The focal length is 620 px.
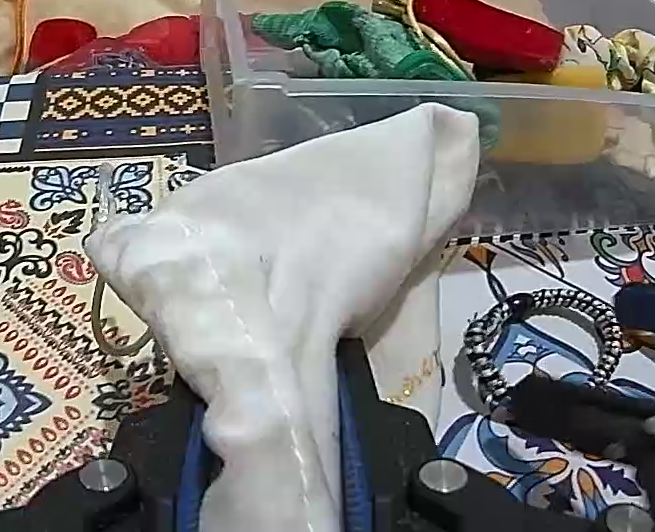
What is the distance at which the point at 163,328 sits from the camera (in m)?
0.105

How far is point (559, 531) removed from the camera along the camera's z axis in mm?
75

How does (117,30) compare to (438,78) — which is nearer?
(438,78)

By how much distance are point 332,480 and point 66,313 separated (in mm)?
132

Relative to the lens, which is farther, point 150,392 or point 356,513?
point 150,392

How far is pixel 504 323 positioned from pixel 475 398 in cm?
3.5

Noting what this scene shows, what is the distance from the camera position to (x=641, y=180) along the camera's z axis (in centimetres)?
24.0

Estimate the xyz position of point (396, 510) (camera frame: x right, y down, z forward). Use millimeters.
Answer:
(10, 33, 79)

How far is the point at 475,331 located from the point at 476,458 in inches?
1.99

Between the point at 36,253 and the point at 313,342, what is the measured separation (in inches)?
5.65

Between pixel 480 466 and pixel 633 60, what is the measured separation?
217 mm

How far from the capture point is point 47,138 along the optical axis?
0.252 m

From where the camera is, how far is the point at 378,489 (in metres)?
0.082

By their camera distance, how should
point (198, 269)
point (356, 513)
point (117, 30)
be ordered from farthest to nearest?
1. point (117, 30)
2. point (198, 269)
3. point (356, 513)

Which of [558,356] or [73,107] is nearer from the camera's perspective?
[558,356]

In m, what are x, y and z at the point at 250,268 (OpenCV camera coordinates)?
(-0.014, 0.001, 0.115)

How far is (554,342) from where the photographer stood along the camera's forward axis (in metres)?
0.217

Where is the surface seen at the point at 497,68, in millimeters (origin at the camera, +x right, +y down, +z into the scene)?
(66, -74, 219)

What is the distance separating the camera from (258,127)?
17.3 centimetres

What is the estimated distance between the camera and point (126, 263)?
11.3 cm

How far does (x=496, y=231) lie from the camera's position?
0.245 metres

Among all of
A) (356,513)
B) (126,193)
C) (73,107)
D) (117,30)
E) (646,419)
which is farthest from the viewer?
(117,30)

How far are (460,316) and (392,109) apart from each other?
0.082 metres
